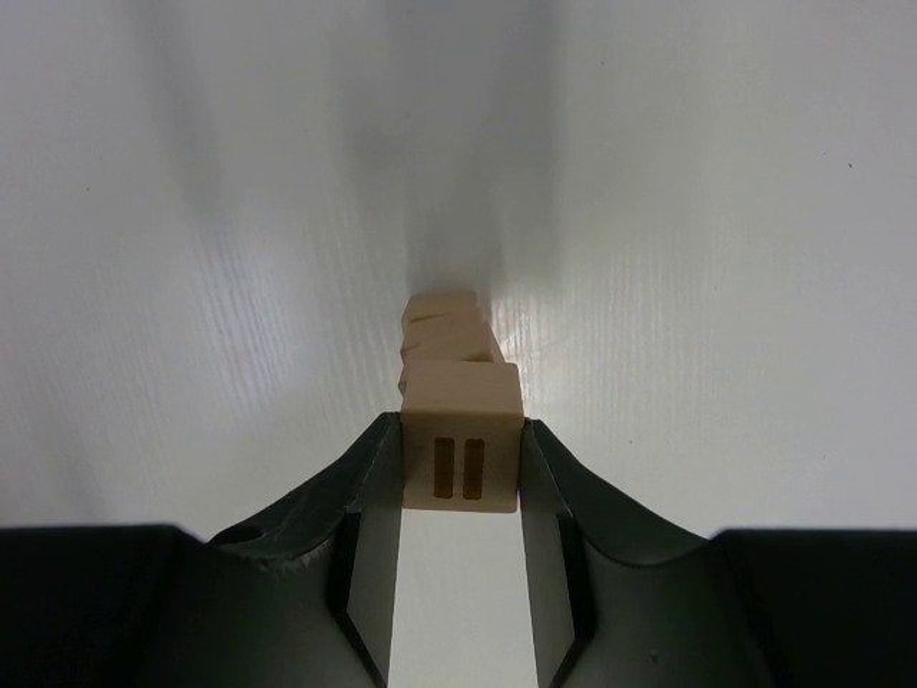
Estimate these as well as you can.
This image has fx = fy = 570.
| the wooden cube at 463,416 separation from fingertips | 0.6 inches |
